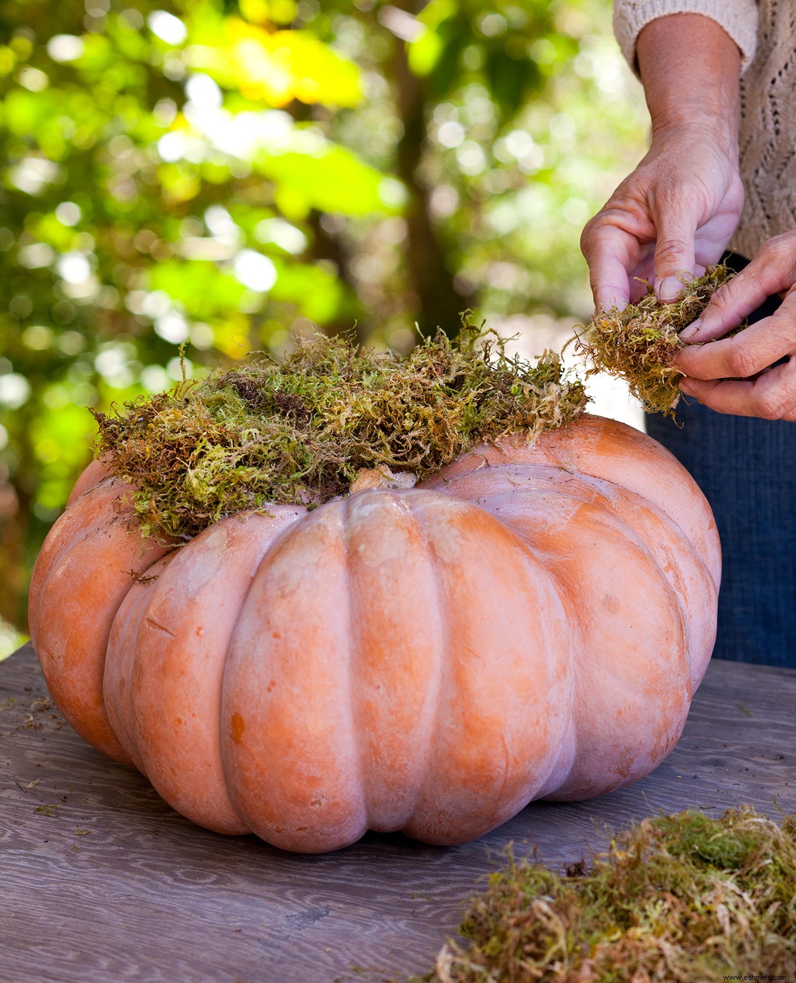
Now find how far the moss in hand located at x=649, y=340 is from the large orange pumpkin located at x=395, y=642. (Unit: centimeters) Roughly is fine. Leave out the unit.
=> 24
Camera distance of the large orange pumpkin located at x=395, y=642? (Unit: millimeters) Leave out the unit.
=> 728
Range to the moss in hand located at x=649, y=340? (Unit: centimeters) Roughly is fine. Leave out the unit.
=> 83
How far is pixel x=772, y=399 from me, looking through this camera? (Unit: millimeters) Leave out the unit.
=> 834
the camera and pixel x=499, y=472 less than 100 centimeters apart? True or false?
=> True.
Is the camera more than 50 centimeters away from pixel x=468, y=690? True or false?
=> True.
